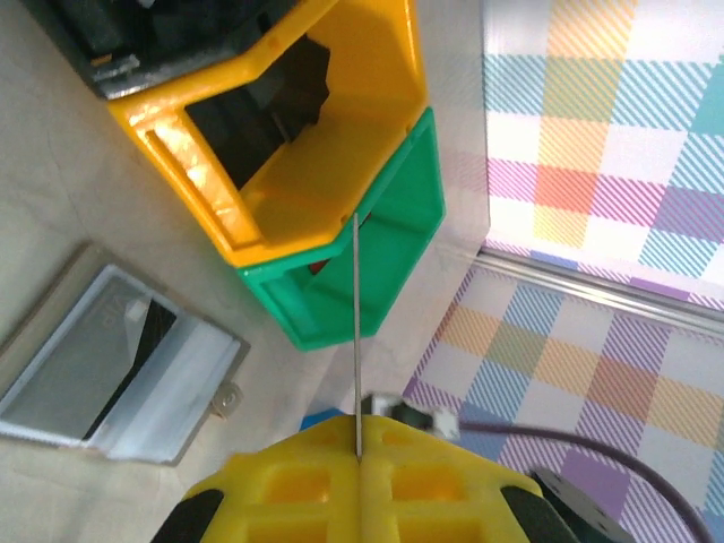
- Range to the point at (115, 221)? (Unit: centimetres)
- The camera is 23.6 centimetres from the point at (115, 221).
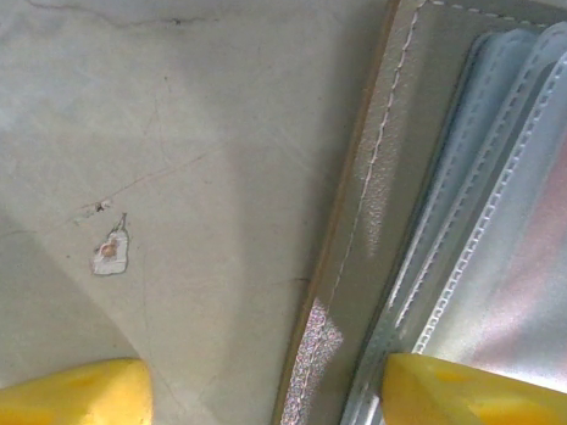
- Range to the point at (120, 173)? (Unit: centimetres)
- The camera is 7.1 centimetres from the point at (120, 173).
